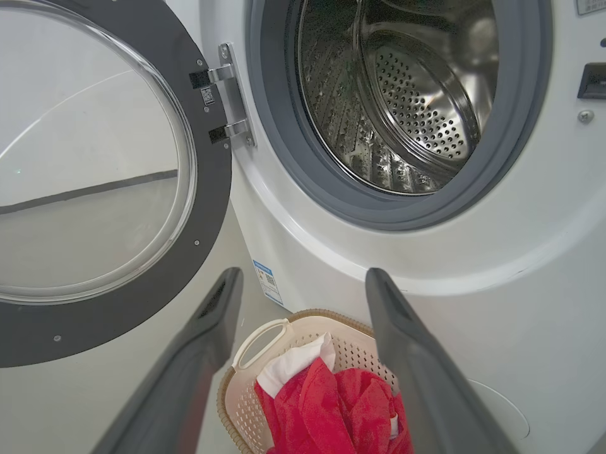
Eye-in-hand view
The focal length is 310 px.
The distance from the camera to the point at (270, 352) is 0.511 meters.
The distance from the camera to the point at (597, 340) is 0.260 meters.
Relative to the camera, the point at (194, 115) sits at a depth of 0.456 meters.
Taking depth into account, the point at (600, 317) and the point at (541, 182) are 0.123 meters apart.
The distance from the camera to the point at (56, 47) is 0.357 meters.
The estimated depth of the point at (539, 410) from the camera is 0.337 meters.
